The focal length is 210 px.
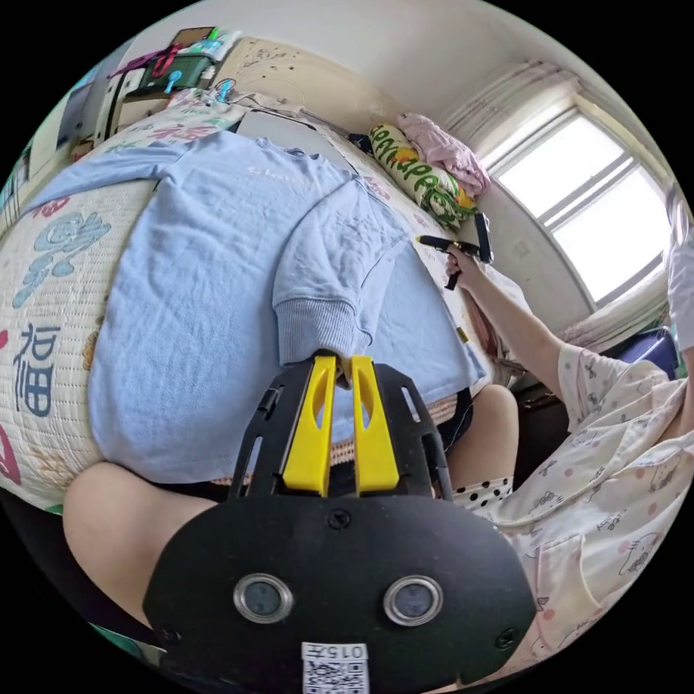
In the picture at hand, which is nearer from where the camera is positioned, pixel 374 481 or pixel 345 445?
pixel 374 481

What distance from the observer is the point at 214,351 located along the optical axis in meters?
0.19

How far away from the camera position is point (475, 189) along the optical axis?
1240 mm

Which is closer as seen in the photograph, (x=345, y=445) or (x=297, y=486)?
(x=297, y=486)

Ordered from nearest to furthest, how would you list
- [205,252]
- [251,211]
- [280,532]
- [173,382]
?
[280,532], [173,382], [205,252], [251,211]

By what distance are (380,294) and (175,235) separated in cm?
33.9

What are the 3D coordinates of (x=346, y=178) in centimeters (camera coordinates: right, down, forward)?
(0.1, -57.1, 59.4)

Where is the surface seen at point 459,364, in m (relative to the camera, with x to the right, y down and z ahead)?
(0.252, 0.037, 0.440)

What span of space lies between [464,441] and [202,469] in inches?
20.46

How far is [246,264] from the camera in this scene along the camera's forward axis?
0.25 m

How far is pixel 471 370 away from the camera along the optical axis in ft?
1.53

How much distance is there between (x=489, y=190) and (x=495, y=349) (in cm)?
160.0

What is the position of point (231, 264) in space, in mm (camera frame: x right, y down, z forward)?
(-146, -106, 236)

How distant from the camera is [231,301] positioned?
0.713 feet

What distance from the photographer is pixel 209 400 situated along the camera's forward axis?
0.17m

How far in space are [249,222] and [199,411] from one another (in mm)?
282

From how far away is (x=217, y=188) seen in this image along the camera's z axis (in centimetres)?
27.6

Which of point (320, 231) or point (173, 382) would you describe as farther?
point (320, 231)

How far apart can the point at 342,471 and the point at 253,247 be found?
31.8cm

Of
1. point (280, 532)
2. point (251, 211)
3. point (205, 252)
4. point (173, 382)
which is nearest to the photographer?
point (280, 532)

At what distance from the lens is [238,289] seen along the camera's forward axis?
0.23m

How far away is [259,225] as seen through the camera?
29.1cm

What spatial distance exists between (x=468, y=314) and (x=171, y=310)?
31.57 inches
